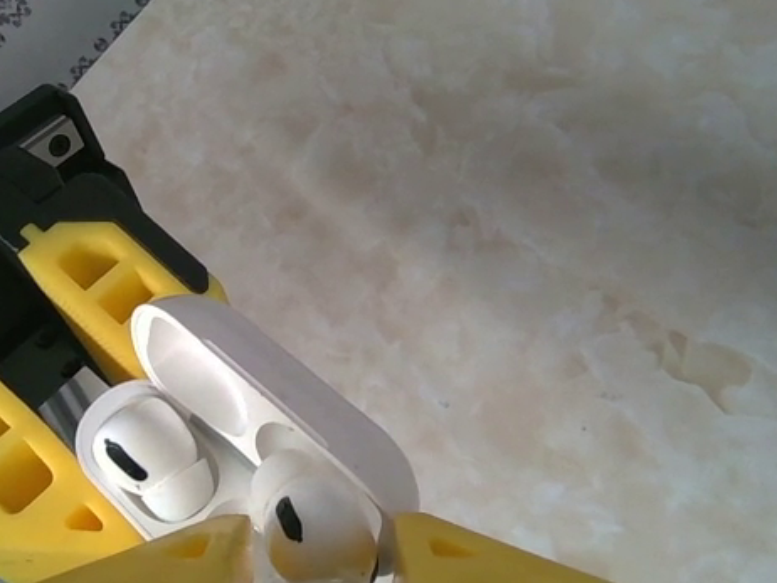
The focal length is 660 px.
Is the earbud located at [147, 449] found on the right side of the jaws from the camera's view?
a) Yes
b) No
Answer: b
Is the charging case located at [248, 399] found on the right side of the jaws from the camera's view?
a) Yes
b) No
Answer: b
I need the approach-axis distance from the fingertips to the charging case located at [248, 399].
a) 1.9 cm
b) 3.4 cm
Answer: a
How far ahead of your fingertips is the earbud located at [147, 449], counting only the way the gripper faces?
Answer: 1.9 cm
